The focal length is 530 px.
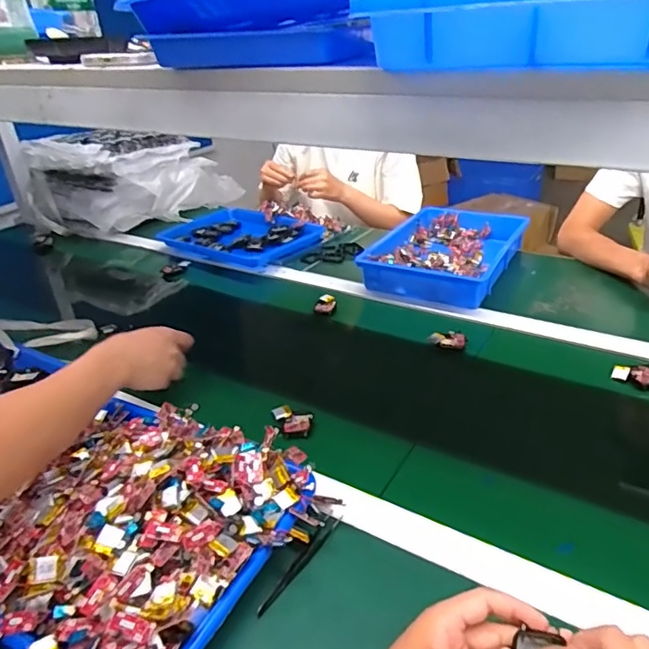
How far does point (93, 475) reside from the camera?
0.539 metres

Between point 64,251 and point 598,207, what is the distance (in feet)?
3.980

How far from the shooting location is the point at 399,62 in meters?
0.320

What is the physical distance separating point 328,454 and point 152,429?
0.192 m

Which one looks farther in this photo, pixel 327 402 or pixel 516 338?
pixel 327 402

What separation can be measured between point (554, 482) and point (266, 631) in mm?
927

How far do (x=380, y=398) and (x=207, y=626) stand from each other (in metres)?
0.929

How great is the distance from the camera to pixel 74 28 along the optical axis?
751mm

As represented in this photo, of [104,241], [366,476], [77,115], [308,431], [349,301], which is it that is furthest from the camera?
[104,241]

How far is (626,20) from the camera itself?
25.3 centimetres

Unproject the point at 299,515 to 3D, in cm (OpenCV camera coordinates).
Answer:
(-2.1, 17.7, 50.8)

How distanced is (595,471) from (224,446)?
92.8cm

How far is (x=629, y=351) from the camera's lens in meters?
0.739

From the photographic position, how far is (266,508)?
0.515 m

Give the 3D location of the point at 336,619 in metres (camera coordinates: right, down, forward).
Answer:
(0.013, 0.266, 0.496)

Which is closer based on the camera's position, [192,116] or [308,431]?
[192,116]

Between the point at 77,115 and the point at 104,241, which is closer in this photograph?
the point at 77,115

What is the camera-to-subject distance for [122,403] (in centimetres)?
67.8

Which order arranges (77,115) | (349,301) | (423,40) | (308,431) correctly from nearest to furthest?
(423,40) < (77,115) < (308,431) < (349,301)

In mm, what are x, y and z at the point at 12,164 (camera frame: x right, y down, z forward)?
(-760, -397, 1354)

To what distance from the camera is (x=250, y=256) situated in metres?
1.086

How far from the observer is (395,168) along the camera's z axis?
1.277 metres

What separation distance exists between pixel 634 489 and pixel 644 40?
3.586ft
